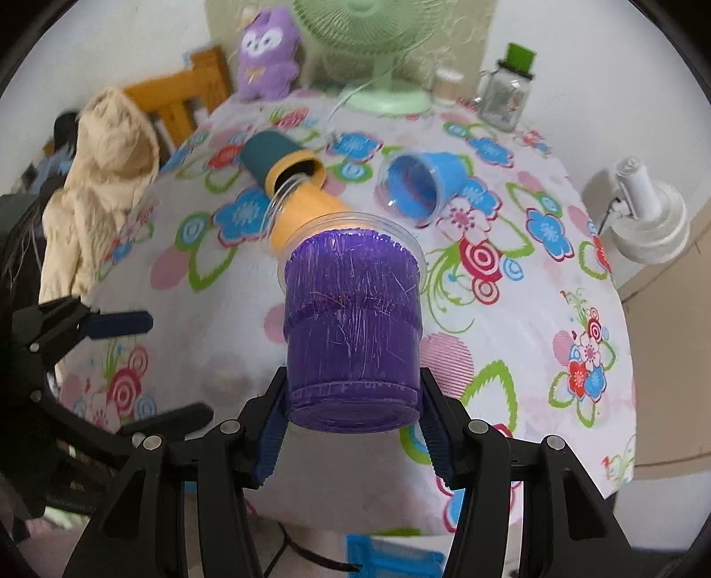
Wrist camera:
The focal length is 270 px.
**Question:** In this picture, how far from the camera is the purple cup seen at 353,329? Reply in plain English.
**Answer:** Roughly 3.6 in from the viewpoint.

**Question:** Please tell me whether the floral tablecloth seen at 524,369 or the surface at 406,225 is farther from the camera. Reply in plain English.
**Answer:** The surface at 406,225 is deeper.

**Question:** i need the depth for the surface at 477,519
Reply in plain English.
**Answer:** About 1.6 in.

**Question:** 2 in — is the surface at 430,402 closer than that to the camera? Answer yes or no.
**Answer:** no

**Question:** Is the surface at 403,302 or the surface at 374,507 the nearer one? Reply in plain English.
**Answer:** The surface at 403,302 is nearer.

